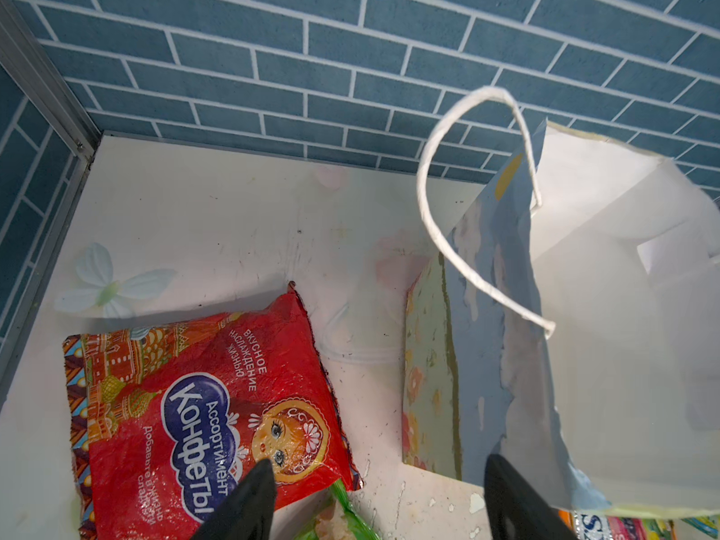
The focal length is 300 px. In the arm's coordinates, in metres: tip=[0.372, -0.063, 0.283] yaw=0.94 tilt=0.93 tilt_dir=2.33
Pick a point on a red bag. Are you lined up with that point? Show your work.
Red bag: at (193, 398)
Where the gripper would land, going straight down: (324, 449)
Error right in the picture: about -0.123 m
Error up in the picture: about 0.040 m
Picture right, in the arm's axes = (cos(yaw), sin(yaw)) = (cos(0.94), sin(0.94)) = (0.590, 0.808)
Picture up, in the arm's axes = (-sin(yaw), cos(yaw)) = (-0.808, 0.590)
Move = error right * picture right + error up * picture up = -0.123 * (0.590, 0.808) + 0.040 * (-0.808, 0.590) = (-0.105, -0.076) m
Target = tip + move = (0.372, -0.063) + (-0.105, -0.076) = (0.267, -0.139) m
Distance to move = sqrt((-0.105)^2 + (-0.076)^2) = 0.130 m
Lined up (within 0.02 m)? 0.130 >= 0.02, so no
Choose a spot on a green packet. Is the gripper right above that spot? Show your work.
Green packet: at (334, 524)
Where the gripper would land, going straight down: (324, 449)
Error right in the picture: about 0.017 m
Error up in the picture: about -0.061 m
Picture right, in the arm's axes = (cos(yaw), sin(yaw)) = (cos(0.94), sin(0.94)) = (0.590, 0.808)
Picture up, in the arm's axes = (-sin(yaw), cos(yaw)) = (-0.808, 0.590)
Move = error right * picture right + error up * picture up = 0.017 * (0.590, 0.808) + (-0.061) * (-0.808, 0.590) = (0.059, -0.022) m
Target = tip + move = (0.372, -0.063) + (0.059, -0.022) = (0.431, -0.085) m
Distance to move = sqrt(0.059^2 + (-0.022)^2) = 0.063 m
Lined up (within 0.02 m)? 0.063 >= 0.02, so no
